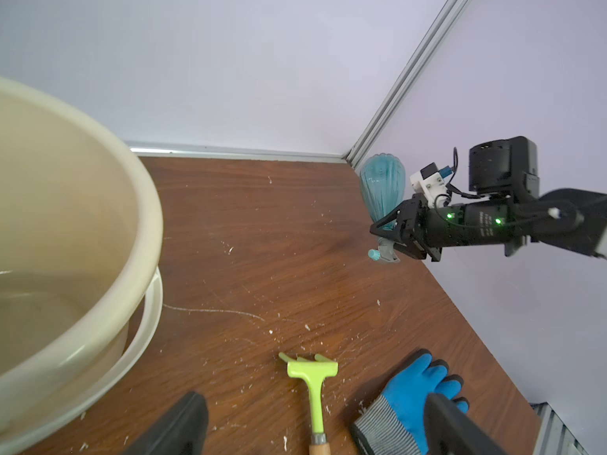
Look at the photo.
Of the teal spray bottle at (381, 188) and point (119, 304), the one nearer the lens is point (119, 304).
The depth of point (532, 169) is 0.32 metres.
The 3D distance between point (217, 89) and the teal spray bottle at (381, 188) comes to 0.32 metres.
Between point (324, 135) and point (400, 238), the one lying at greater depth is point (324, 135).
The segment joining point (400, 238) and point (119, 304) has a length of 0.38 metres.
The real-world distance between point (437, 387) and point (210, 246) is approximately 0.40 metres.
